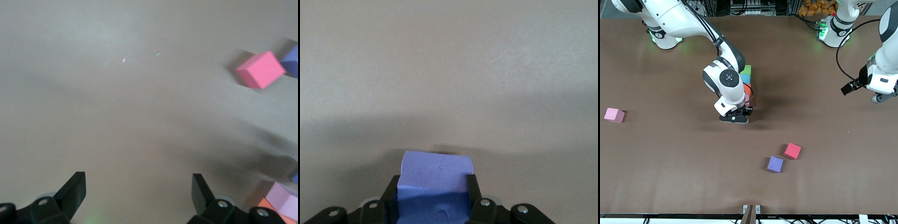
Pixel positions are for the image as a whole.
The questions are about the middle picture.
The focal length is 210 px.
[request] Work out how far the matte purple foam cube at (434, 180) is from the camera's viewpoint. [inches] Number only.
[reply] 5.6
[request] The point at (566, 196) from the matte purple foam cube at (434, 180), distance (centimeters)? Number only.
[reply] 17.0
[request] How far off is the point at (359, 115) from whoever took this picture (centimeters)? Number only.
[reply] 22.6
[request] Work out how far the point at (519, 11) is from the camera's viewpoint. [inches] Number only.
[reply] 8.3
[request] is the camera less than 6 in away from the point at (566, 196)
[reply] no
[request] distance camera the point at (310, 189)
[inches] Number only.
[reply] 9.2
